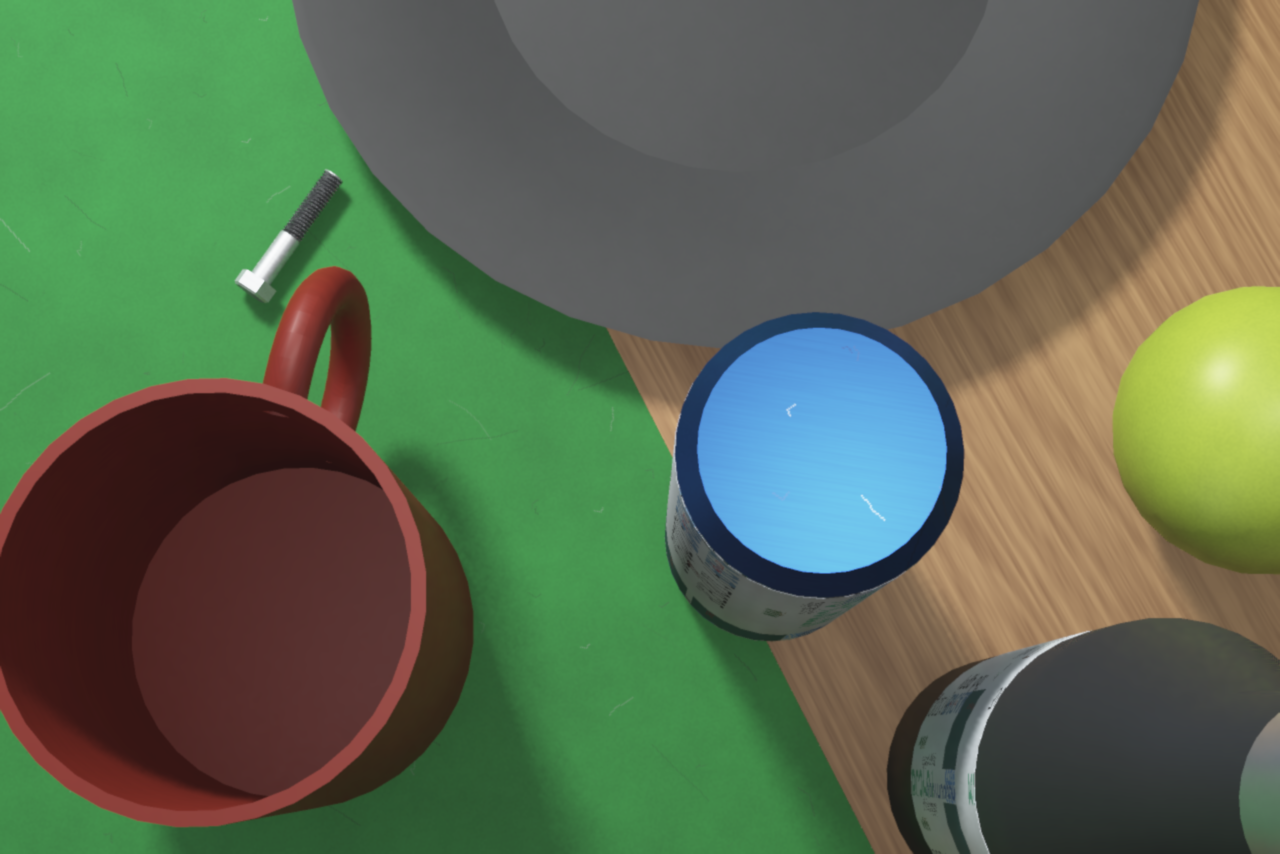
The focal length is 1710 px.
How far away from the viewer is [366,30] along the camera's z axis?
0.451 meters

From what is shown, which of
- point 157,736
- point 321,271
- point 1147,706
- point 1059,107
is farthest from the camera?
point 1059,107

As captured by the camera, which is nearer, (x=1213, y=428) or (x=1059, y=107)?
(x=1213, y=428)

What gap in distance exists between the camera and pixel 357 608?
1.425 feet

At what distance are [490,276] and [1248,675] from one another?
0.227 meters

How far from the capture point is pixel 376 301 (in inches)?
17.86

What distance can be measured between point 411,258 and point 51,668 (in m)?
0.146

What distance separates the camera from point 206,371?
45.0 centimetres

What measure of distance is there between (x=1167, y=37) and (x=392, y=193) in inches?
8.09

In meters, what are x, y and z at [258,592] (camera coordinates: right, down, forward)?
(-0.097, 0.042, 0.435)

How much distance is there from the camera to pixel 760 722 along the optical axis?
17.05 inches

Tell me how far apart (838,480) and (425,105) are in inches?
7.57

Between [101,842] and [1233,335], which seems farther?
[101,842]

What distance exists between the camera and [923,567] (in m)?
0.440

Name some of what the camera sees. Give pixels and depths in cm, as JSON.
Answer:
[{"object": "bolt", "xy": [288, 240], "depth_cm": 44.9}]

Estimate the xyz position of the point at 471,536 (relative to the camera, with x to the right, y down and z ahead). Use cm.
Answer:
(-4.3, 2.8, 44.2)

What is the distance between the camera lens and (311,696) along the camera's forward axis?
1.412 feet

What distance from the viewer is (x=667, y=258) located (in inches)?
17.38
